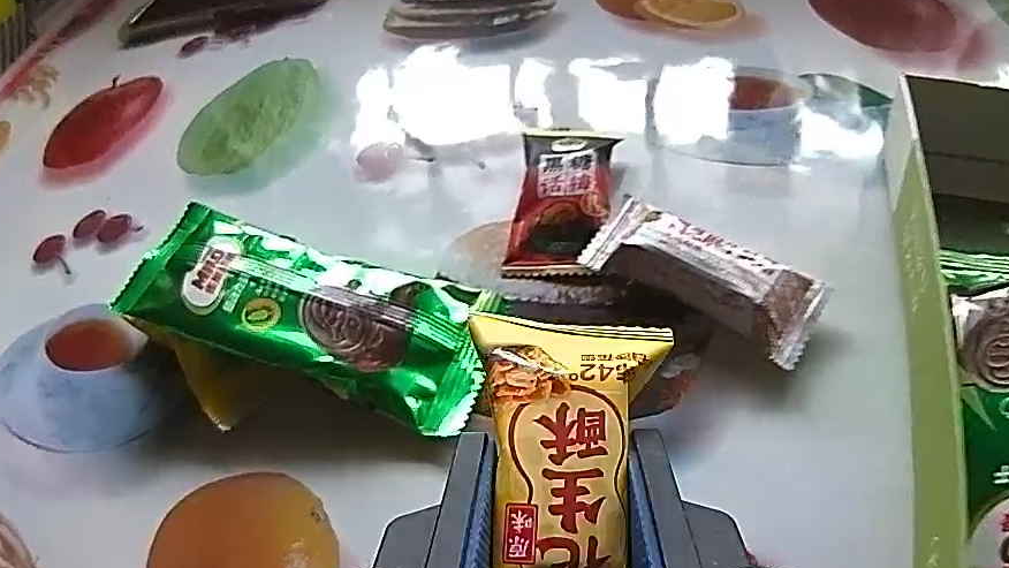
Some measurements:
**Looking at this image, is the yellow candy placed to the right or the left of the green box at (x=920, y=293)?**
left

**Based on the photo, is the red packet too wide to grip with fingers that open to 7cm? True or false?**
False

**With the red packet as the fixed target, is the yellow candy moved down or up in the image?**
up

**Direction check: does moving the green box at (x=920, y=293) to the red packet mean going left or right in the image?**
left

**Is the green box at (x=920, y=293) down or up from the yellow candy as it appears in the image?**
up

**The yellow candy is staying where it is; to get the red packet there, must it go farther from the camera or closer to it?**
closer

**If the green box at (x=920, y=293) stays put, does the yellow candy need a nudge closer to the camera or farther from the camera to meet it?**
farther

